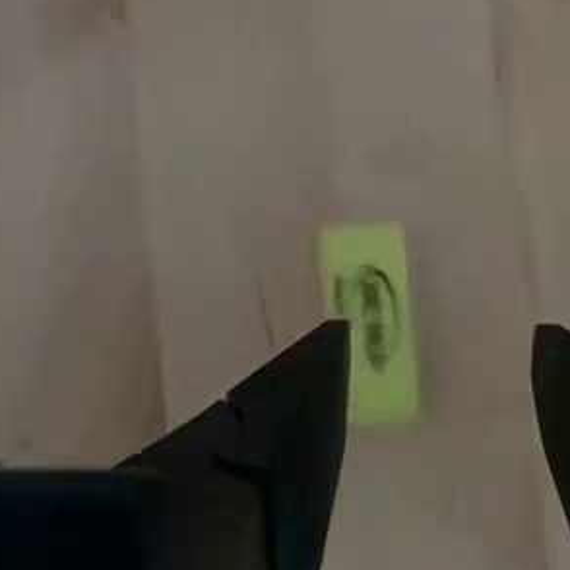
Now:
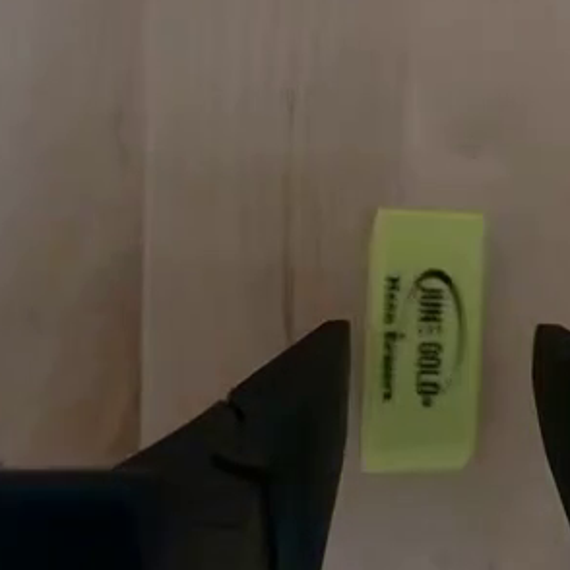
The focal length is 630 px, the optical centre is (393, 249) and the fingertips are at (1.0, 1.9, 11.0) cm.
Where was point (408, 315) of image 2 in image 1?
[354, 304]
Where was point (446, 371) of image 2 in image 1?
[389, 344]
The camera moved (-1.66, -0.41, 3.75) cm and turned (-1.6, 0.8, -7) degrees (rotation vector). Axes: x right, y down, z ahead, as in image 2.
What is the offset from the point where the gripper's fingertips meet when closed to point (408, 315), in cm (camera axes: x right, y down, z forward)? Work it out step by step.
Same point in image 1: (354, 304)
Lens distortion: small
Without the rotation = (354, 304) rotated by (1.6, -0.8, 7) degrees = (340, 281)
Disparity in x = 340 - 408 = -68 px
Pixels from centre = 340 - 393 = -53 px
Depth = (focal length * move right - pixels from centre * move ahead) / disparity = (630 * (-1.66) - (-53) * 3.75) / (-68) = (-1045.8 - (-198.75)) / (-68) = -847.05 / (-68) = 12.5 cm
Right of the camera = (x - centre x) * depth / focal length = (408 - 393) * 12.5 / 630 = 0.3 cm
Down from the camera = (y - centre y) * depth / focal length = (315 - 249) * 12.5 / 630 = 1.3 cm
Offset = (right, down, depth) - fingertips = (0.3, 1.3, 12.5) - (1.0, 1.9, 11.0) = (-0.7, -0.6, 1.5) cm
Between the fingers? no
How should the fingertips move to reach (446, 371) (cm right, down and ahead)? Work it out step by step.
Same point in image 1: (389, 344)
Lens distortion: small
Without the rotation = (389, 344) rotated by (1.6, -0.8, 7) degrees = (370, 324)
Disparity in x = 370 - 446 = -76 px
Pixels from centre = 370 - 393 = -23 px
Depth = (focal length * move right - pixels from centre * move ahead) / disparity = (630 * (-1.66) - (-23) * 3.75) / (-76) = (-1045.8 - (-86.25)) / (-76) = -959.55 / (-76) = 12.6 cm
Right of the camera = (x - centre x) * depth / focal length = (446 - 393) * 12.6 / 630 = 1.1 cm
Down from the camera = (y - centre y) * depth / focal length = (371 - 249) * 12.6 / 630 = 2.4 cm
Offset = (right, down, depth) - fingertips = (1.1, 2.4, 12.6) - (1.0, 1.9, 11.0) = (0.1, 0.5, 1.6) cm
Between the fingers? maybe
